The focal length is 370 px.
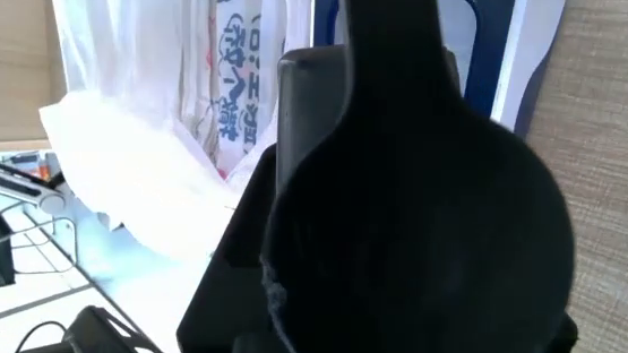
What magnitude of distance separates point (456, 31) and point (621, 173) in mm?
103

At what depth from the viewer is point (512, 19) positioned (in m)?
0.136

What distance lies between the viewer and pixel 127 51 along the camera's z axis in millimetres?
341

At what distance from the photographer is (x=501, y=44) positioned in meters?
0.138

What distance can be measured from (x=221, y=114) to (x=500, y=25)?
0.803 feet

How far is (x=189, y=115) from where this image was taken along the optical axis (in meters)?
0.350

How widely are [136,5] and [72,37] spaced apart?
0.063m

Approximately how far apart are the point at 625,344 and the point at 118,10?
420 mm

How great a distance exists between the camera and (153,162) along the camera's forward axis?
0.908ft

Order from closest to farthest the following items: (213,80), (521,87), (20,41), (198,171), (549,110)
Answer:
(521,87)
(549,110)
(198,171)
(213,80)
(20,41)

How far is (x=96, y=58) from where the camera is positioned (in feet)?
1.099

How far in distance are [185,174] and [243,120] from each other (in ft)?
0.242

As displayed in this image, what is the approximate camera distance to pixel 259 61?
0.296 m

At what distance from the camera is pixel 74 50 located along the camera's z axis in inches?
13.05

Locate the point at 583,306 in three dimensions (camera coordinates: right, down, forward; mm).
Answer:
(133, 64, 182)

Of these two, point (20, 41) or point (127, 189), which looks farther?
point (20, 41)

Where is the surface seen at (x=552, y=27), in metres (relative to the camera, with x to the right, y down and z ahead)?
(0.106, -0.066, 0.162)

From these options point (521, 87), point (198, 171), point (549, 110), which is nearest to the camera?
point (521, 87)

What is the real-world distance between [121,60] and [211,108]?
0.098 meters

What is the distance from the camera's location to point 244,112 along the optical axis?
0.313m

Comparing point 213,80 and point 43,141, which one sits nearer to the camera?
point 213,80

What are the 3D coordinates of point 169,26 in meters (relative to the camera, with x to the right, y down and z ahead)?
(-0.134, -0.139, 0.340)

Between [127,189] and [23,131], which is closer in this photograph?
[127,189]
